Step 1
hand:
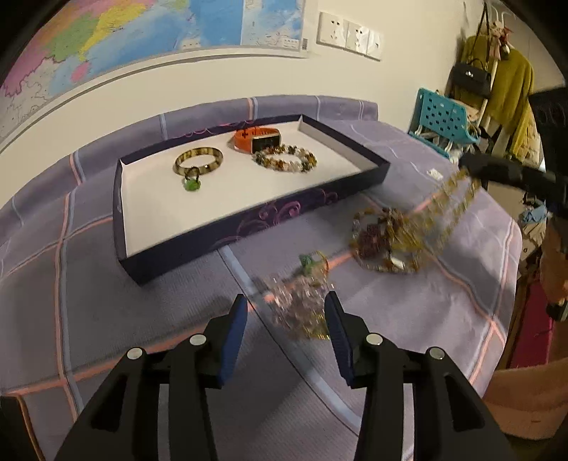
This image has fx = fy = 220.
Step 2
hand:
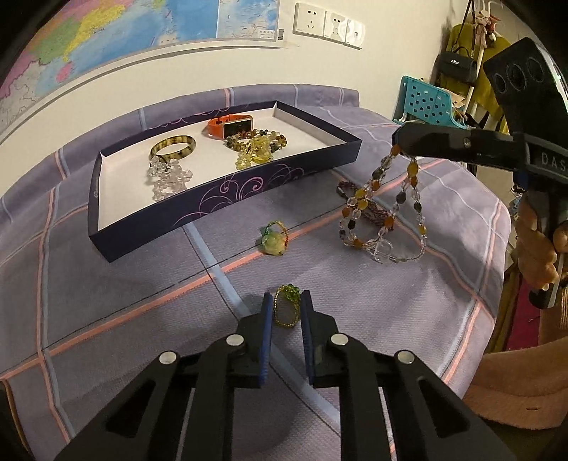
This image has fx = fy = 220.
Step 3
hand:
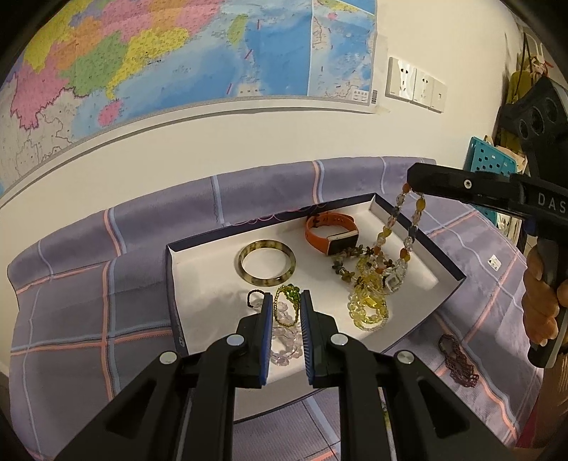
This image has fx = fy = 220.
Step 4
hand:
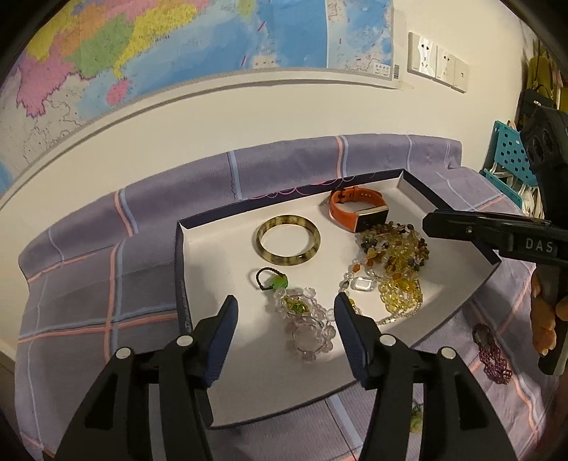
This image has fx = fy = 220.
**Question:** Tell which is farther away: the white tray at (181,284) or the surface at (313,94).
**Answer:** surface at (313,94)

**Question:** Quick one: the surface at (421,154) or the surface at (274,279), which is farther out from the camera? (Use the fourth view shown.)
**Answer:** surface at (421,154)

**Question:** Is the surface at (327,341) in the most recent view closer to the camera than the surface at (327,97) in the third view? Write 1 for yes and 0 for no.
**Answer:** 1

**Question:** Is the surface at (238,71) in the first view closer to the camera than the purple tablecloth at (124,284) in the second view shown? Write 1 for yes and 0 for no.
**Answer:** 0

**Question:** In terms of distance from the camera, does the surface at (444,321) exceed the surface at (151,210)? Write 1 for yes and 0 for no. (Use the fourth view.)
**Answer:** 0

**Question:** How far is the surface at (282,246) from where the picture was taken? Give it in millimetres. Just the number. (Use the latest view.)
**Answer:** 210

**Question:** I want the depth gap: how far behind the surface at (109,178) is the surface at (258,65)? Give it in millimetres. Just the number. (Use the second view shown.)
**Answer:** 141

